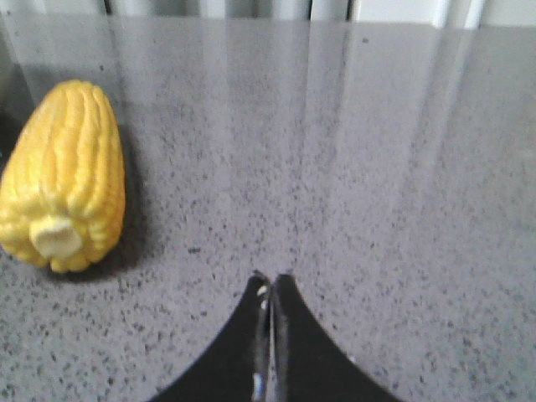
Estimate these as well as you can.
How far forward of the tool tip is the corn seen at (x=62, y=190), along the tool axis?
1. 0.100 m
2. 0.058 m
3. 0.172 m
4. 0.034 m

2.

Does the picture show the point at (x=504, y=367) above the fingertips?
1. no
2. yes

1.

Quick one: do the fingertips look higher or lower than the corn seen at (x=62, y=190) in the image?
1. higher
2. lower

2.

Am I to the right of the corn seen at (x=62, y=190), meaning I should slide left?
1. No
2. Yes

2.

